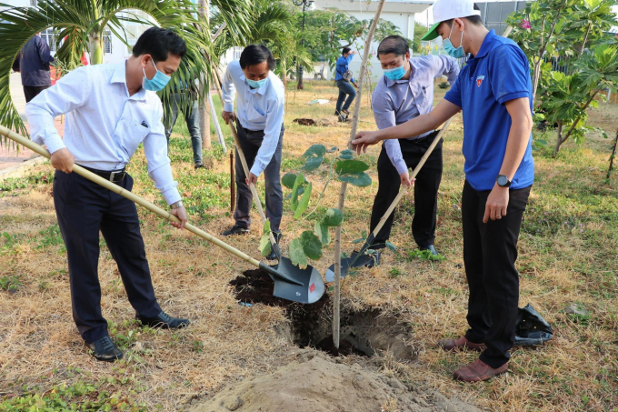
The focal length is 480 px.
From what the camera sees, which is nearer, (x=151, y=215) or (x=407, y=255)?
(x=407, y=255)

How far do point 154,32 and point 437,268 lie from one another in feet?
9.03

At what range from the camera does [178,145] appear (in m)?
8.16

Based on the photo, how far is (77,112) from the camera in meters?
2.45

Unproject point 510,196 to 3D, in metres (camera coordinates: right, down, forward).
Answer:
(0.96, -0.04, 2.29)

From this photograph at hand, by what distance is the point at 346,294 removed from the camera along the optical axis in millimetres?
3533

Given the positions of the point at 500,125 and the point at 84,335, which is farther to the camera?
the point at 84,335

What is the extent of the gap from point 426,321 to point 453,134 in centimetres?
744

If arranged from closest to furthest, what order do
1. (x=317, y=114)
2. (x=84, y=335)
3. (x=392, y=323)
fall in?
(x=84, y=335) < (x=392, y=323) < (x=317, y=114)

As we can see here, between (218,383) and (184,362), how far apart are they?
0.96ft

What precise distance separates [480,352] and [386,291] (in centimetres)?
89

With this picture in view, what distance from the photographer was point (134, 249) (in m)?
2.81

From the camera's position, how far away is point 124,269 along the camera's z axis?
285 cm

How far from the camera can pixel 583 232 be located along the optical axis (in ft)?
14.9

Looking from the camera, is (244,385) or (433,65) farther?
(433,65)

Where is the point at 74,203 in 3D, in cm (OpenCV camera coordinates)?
(-121, -1, 248)

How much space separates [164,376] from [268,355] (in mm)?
597

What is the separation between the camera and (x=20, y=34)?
13.8 ft

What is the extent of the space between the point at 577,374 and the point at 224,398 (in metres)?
1.90

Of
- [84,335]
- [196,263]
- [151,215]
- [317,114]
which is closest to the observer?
[84,335]

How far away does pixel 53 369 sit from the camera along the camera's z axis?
2584mm

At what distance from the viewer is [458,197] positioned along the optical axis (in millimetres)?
5559

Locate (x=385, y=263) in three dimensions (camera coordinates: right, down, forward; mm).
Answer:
(654, 488, 4094)
